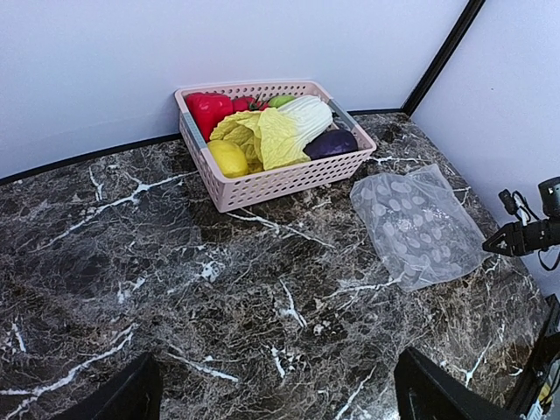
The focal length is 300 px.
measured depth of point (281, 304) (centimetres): 37.3
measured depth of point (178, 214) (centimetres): 40.8
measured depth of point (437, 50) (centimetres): 67.8
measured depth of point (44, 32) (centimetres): 25.1
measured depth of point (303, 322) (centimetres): 36.6
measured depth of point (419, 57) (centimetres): 67.0
